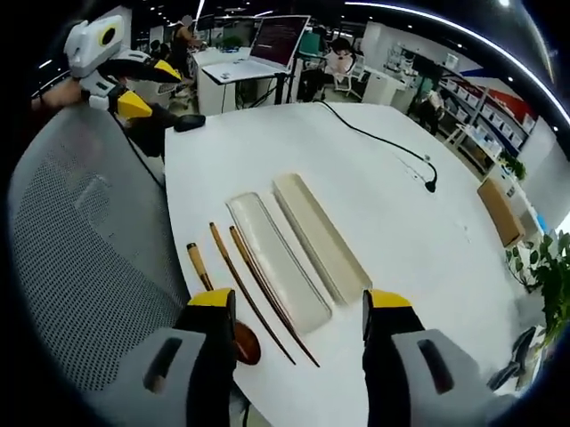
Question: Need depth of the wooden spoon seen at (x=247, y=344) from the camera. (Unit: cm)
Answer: 16.7 cm

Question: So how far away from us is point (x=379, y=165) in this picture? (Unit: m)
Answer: 0.457 m

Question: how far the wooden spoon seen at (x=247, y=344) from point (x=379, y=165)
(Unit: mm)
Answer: 483 mm

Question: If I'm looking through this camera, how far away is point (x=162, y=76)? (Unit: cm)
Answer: 16.6 cm

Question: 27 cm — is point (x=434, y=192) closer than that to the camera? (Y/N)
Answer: N

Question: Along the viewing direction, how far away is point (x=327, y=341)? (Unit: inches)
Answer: 7.6 in

